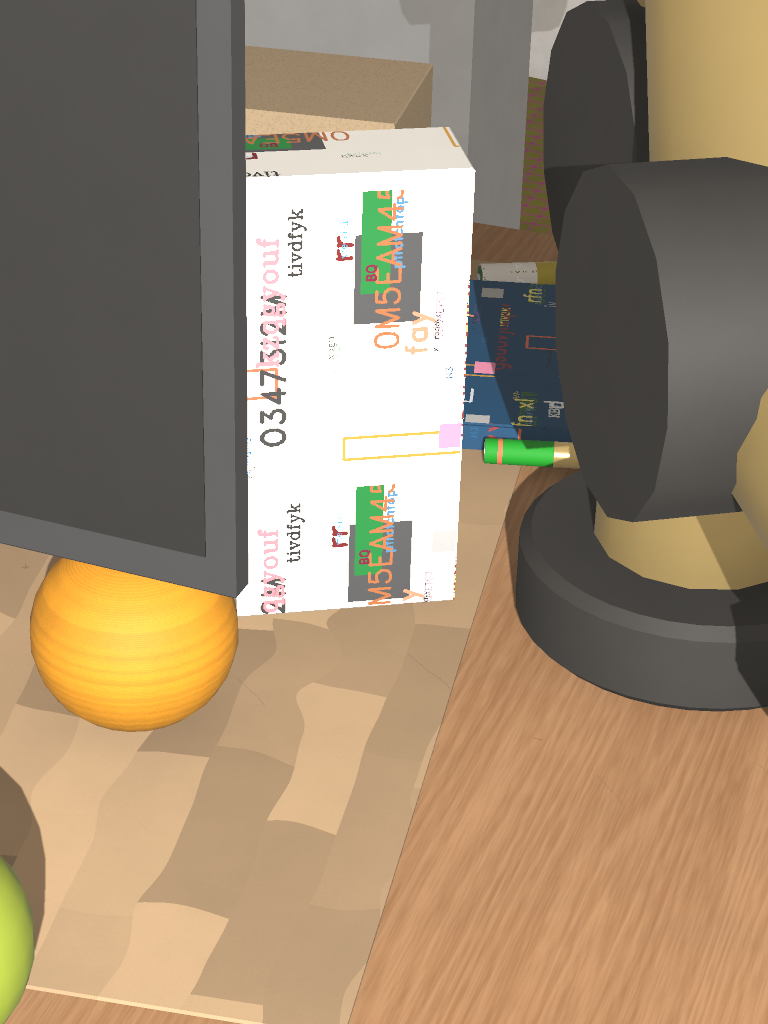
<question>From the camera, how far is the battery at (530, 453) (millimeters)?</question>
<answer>907 millimetres</answer>
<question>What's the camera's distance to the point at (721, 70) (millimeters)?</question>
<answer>611 millimetres</answer>
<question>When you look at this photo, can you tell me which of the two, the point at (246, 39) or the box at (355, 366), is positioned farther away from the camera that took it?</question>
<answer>the point at (246, 39)</answer>
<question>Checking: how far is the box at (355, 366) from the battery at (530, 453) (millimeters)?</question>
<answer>158 millimetres</answer>
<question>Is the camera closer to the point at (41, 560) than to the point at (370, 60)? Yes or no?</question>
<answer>yes</answer>
